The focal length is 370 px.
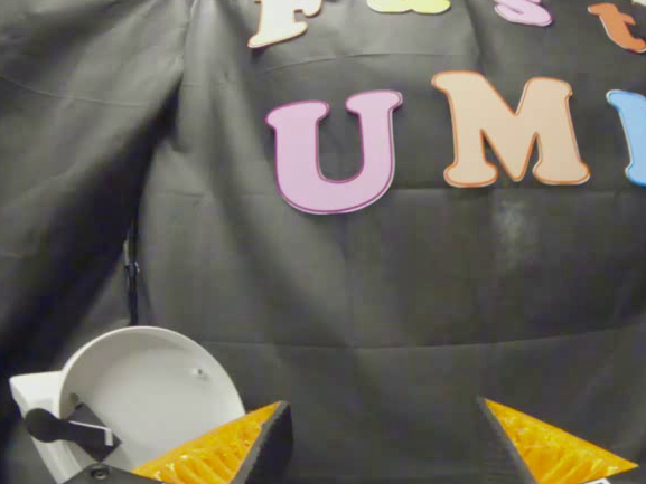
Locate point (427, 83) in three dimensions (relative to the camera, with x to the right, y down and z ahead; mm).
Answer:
(208, -401, 705)

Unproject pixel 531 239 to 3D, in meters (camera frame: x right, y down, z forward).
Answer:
(0.407, -0.010, 0.640)

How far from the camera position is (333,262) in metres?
0.73

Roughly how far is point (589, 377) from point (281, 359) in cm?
67.4

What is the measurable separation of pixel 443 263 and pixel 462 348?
19.9cm

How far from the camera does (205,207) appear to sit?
31.42 inches

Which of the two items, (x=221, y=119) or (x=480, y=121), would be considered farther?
(x=221, y=119)

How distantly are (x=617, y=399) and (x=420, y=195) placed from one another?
0.71m

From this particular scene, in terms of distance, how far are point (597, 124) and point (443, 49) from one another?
0.41 metres

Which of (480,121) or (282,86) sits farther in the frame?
(282,86)

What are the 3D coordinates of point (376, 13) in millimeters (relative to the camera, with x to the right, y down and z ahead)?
(102, -675, 760)

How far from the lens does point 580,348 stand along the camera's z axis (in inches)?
23.71

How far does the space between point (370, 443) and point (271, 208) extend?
1.989ft

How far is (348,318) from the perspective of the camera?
70.4 centimetres

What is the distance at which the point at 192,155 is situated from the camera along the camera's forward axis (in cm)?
82.8

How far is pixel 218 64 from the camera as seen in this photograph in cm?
85.7

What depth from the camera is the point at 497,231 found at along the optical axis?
65.6cm

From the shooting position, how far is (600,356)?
1.932 feet

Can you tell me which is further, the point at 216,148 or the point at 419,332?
the point at 216,148

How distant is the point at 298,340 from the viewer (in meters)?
0.72

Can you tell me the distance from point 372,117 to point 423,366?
0.59 meters
